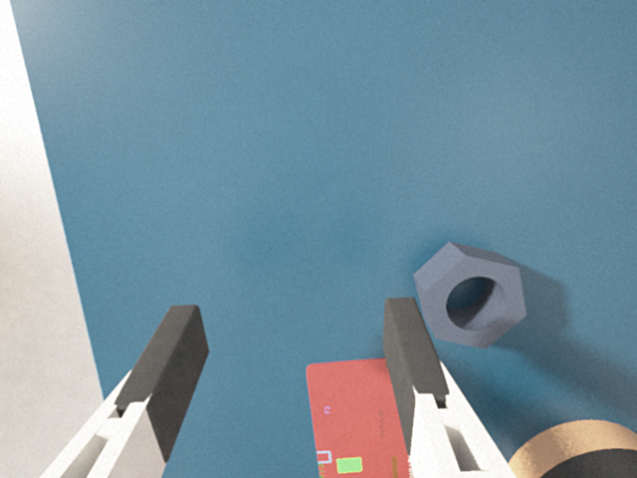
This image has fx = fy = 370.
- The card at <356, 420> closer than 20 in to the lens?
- yes
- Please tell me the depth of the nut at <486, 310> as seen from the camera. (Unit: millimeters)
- 137 mm
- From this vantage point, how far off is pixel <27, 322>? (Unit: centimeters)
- 94.1 cm
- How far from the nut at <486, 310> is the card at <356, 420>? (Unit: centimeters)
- 7.4 cm
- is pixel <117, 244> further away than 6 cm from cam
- yes
